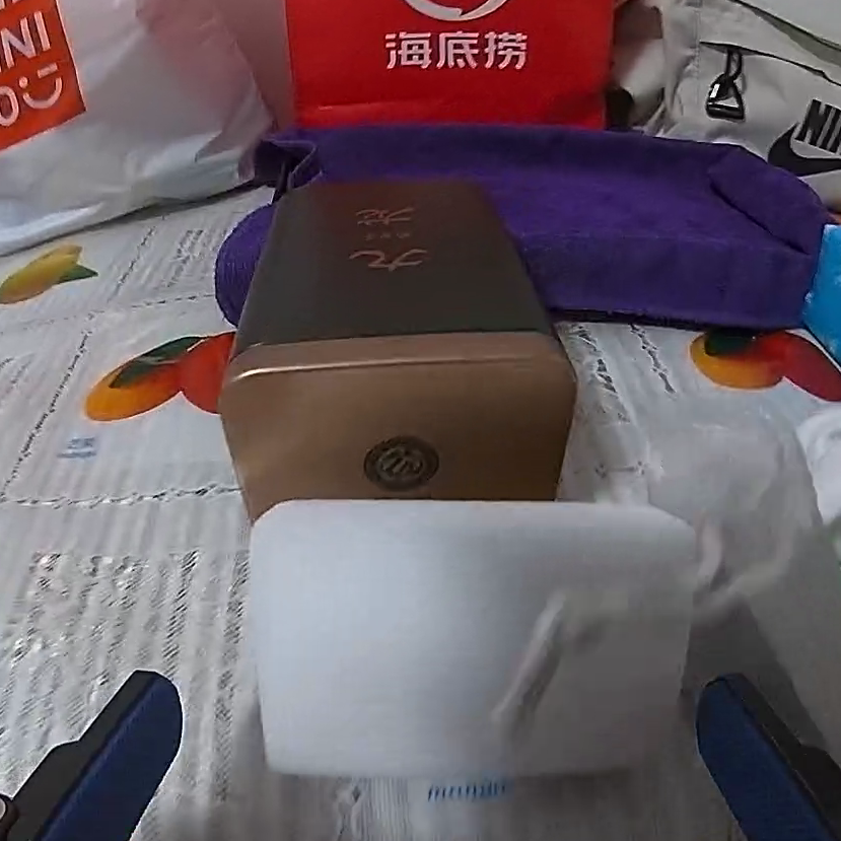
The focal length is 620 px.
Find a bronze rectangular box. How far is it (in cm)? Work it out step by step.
Position in the image: (401, 361)
Endpoints: (233, 353), (554, 333)
Size in the image = √((554 - 233)² + (353 - 333)²) = 322 px
Actual size ≈ 7.2 cm
Distance from the camera = focal length × actual size / size in the image = 620 × 7.2 / 322 = 13.9 cm
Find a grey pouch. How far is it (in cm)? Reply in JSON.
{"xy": [705, 64], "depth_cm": 36.7}
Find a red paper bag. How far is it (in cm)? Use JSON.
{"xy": [424, 4], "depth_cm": 31.5}
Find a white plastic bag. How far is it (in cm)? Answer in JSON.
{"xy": [74, 82], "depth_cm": 24.7}
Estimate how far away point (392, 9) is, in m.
0.32
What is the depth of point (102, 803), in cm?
7.5
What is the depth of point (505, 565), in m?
0.10
